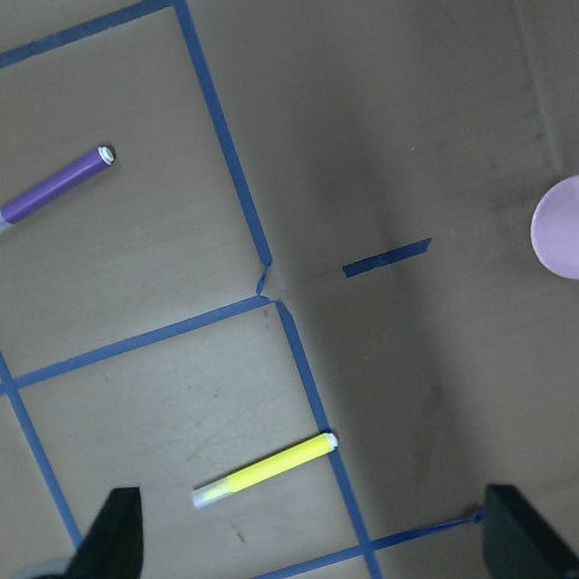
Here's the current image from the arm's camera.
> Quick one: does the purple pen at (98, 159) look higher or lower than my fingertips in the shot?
Higher.
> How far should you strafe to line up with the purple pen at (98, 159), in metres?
0.146 m to the left.
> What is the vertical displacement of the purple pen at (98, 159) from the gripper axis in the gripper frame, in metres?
0.130 m up.
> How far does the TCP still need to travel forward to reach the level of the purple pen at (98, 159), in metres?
0.284 m.
